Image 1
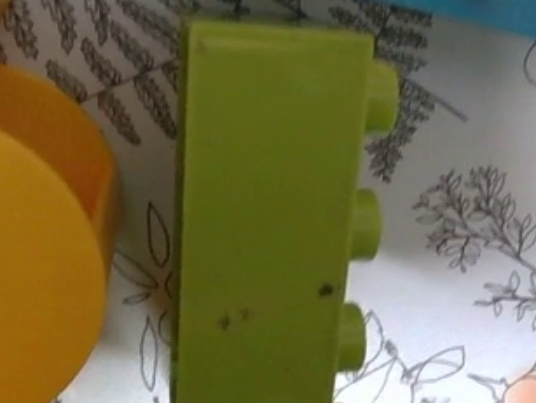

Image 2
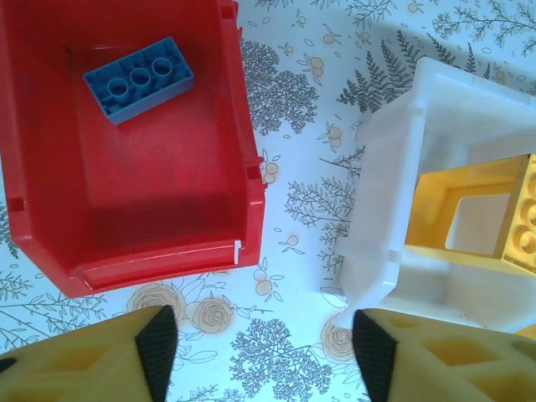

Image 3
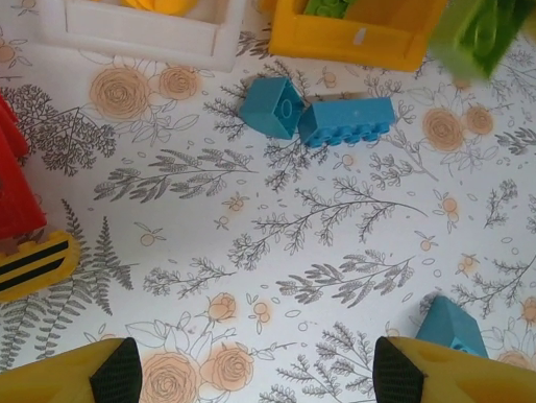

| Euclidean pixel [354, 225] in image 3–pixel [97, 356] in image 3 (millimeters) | 247 |
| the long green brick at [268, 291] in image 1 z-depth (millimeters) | 81 |
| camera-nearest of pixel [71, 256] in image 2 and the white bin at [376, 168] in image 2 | pixel [71, 256] in image 2 |
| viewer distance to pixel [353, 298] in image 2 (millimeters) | 213 |
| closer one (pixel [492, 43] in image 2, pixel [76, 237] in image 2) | pixel [76, 237] in image 2 |
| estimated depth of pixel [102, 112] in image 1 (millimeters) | 100 |
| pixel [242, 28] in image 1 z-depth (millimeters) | 72 |
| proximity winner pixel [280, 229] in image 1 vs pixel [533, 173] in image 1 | pixel [280, 229] in image 1 |
